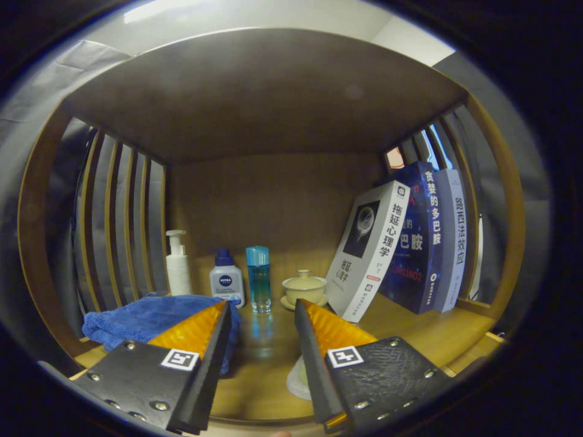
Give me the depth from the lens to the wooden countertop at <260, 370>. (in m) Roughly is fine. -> 0.16
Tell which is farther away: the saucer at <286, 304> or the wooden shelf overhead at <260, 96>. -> saucer
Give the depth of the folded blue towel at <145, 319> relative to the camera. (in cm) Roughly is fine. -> 16
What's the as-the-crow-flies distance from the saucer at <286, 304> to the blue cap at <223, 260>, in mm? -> 150
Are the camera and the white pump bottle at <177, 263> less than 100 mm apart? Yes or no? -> No.
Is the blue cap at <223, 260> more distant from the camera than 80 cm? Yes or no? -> No.
